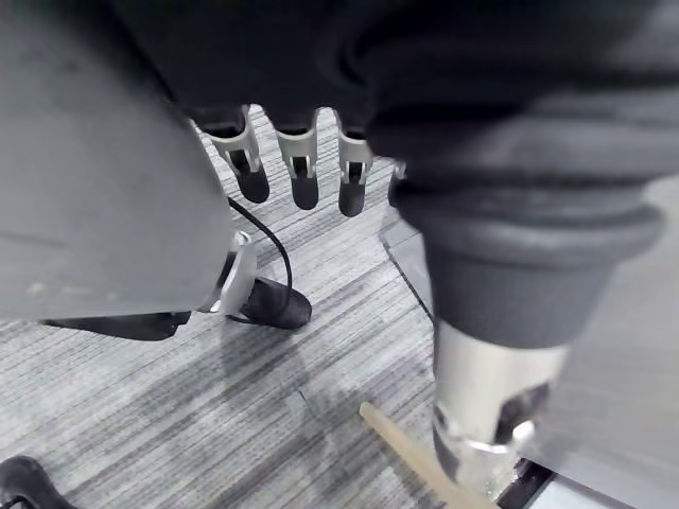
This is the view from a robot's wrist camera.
Operator: How far off is the spot at (x=328, y=356) from whoever took this picture in mm? No need to be exact.
Robot: roughly 548 millimeters
Operator: The spot at (x=171, y=191) vs the spot at (x=30, y=384): is the first one nearer the camera? (Y/N)
Robot: Y
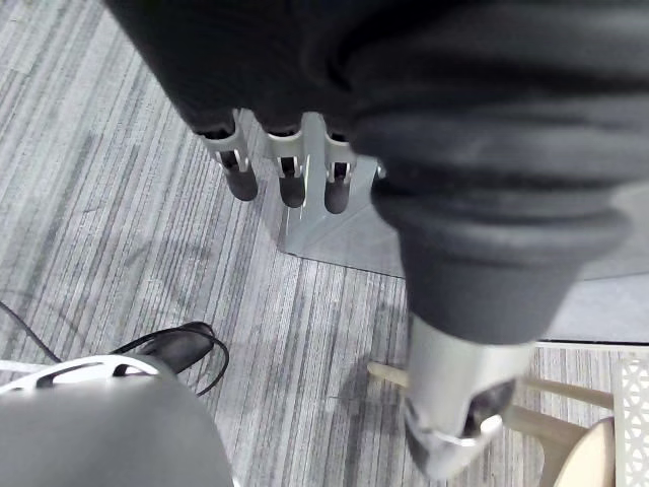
Operator: How far off is the spot at (x=421, y=252) from whoever took this picture in mm? No need to be exact.
Robot: roughly 61 millimeters
Operator: The spot at (x=465, y=388) vs the spot at (x=141, y=274): is the first one nearer the camera? (Y/N)
Robot: Y
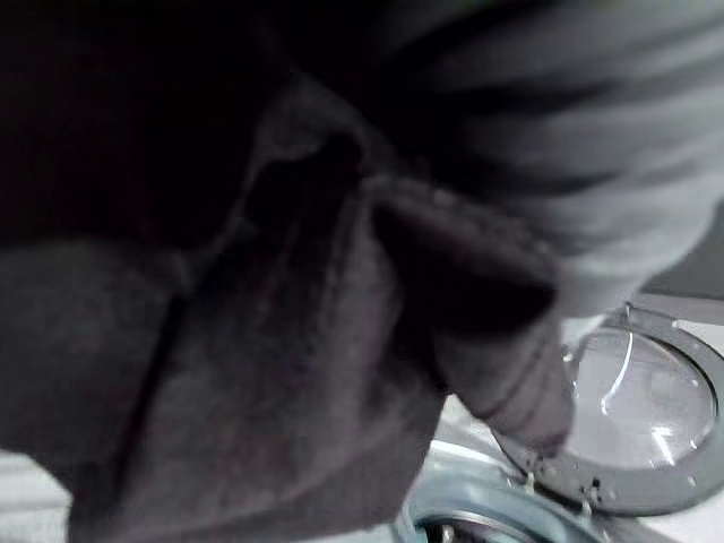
Operator: How far off is the spot at (x=664, y=509) from whoever took this picture in mm? No need to be exact.
Robot: roughly 461 millimeters
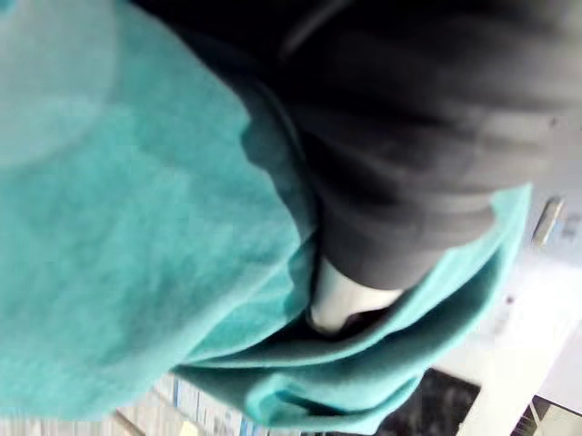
Operator: How far off is the spot at (x=338, y=313) from whoever took this picture in mm? No need to be exact.
Robot: roughly 76 millimeters
